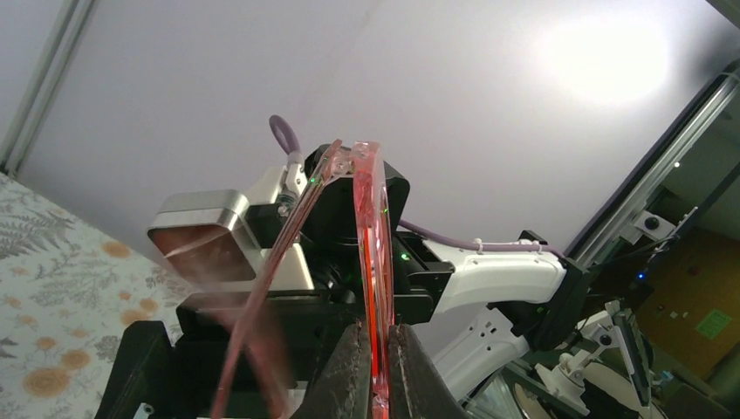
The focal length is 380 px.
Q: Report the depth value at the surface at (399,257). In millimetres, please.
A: It's roughly 298 mm from the lens.
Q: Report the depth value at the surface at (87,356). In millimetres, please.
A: It's roughly 477 mm from the lens.
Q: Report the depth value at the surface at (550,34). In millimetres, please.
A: It's roughly 663 mm from the lens.
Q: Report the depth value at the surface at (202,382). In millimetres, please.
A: It's roughly 209 mm from the lens.
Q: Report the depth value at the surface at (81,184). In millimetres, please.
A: It's roughly 728 mm from the lens.
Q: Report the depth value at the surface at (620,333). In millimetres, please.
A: It's roughly 672 mm from the lens.
